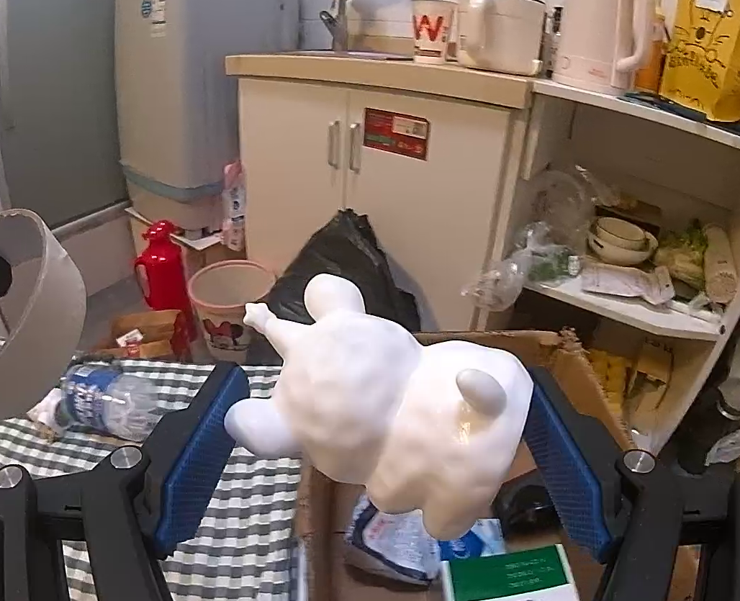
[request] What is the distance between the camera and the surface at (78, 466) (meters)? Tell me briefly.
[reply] The surface at (78, 466) sits 0.333 m from the camera.
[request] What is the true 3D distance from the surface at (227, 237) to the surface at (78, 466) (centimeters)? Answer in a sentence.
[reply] In the real scene, the surface at (227, 237) and the surface at (78, 466) are separated by 94.3 cm, point to point.
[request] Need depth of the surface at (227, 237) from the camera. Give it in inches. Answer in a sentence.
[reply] Measured from the camera, the surface at (227, 237) is 47.4 in away.
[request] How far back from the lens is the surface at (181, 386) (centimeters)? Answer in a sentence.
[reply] The camera is separated from the surface at (181, 386) by 43.8 cm.
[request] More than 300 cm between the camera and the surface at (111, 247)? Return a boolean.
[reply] False
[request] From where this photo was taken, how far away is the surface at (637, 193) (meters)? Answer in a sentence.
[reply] The surface at (637, 193) lies at roughly 0.913 m from the camera.
